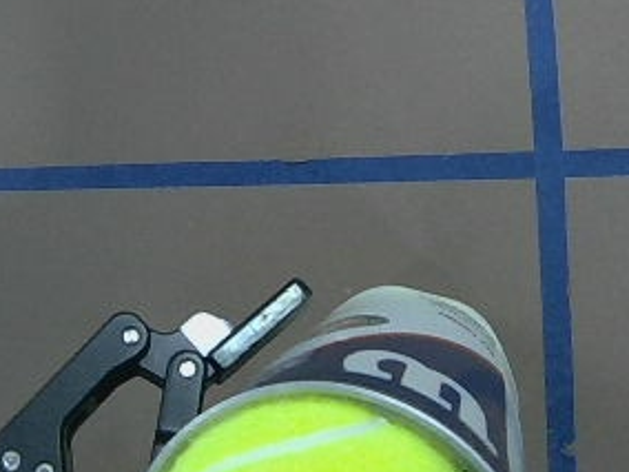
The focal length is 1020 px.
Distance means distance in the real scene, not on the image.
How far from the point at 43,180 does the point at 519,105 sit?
0.196 m

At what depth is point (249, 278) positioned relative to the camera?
1.352 feet

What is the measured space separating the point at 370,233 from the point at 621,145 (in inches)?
3.80

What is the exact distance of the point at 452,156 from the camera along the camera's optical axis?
0.396 meters

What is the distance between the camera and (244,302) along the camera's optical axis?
41.3 cm

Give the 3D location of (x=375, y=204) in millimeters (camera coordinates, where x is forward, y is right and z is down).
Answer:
(402, 23, -12)

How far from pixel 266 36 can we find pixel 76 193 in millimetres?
104

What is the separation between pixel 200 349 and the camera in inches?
11.52

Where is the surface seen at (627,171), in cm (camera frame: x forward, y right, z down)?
(38.6, 11.2, -2.4)

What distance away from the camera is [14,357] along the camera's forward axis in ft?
1.414

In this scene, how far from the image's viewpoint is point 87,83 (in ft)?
1.377

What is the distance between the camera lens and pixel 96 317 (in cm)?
42.4

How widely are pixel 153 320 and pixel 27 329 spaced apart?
0.186 ft

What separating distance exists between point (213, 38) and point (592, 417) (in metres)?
0.201

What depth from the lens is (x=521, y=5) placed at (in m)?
0.389

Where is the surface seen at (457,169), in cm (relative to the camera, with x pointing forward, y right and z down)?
(39.7, 5.4, -2.6)

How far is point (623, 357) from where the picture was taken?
0.390 m

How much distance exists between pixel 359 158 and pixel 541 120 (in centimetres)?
6.9
